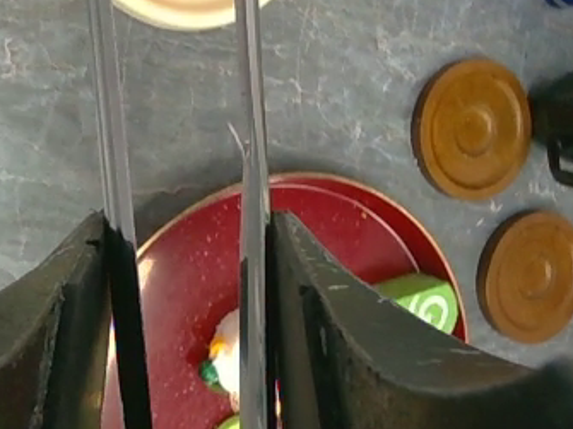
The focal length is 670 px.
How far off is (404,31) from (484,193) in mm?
143

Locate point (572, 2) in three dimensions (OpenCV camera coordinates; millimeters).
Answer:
(223, -168, 540)

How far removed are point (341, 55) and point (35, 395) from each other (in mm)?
431

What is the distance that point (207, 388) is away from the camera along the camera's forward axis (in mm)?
462

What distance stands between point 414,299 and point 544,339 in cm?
16.7

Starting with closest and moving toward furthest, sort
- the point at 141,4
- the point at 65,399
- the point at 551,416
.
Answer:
1. the point at 551,416
2. the point at 65,399
3. the point at 141,4

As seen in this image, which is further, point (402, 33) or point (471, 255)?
point (471, 255)

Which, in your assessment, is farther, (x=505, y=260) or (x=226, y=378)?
(x=505, y=260)

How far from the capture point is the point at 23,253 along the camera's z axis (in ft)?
1.292

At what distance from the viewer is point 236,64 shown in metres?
0.439

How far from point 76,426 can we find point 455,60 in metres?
0.481

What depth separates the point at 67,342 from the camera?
0.089 metres

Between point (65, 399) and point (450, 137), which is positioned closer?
point (65, 399)

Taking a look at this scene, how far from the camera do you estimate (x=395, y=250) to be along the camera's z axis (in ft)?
1.703

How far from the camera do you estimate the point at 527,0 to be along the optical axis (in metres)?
0.551

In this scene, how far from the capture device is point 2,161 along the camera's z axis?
0.379m

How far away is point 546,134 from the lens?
21.32 inches

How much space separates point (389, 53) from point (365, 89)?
3.3cm

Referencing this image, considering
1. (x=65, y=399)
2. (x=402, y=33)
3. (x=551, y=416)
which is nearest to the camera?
(x=551, y=416)

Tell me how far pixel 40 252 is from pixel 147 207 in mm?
73

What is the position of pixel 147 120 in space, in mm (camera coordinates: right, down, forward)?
(-88, -60, 417)

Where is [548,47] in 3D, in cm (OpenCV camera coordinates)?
(21.4, -13.9, 56.8)

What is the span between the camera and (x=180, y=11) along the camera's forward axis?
0.403 m
